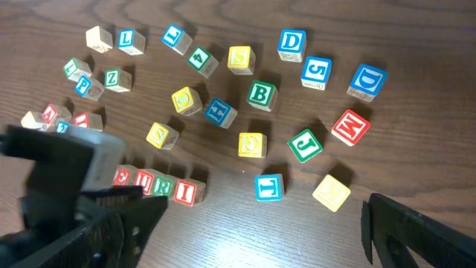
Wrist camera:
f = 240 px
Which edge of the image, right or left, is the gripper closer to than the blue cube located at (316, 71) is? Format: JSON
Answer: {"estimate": "left"}
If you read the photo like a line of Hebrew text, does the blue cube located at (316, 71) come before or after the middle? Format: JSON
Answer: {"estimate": "before"}
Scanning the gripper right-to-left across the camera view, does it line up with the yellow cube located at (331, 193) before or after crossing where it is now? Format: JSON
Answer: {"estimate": "before"}
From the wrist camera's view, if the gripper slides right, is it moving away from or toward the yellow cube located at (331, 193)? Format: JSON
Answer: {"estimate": "toward"}
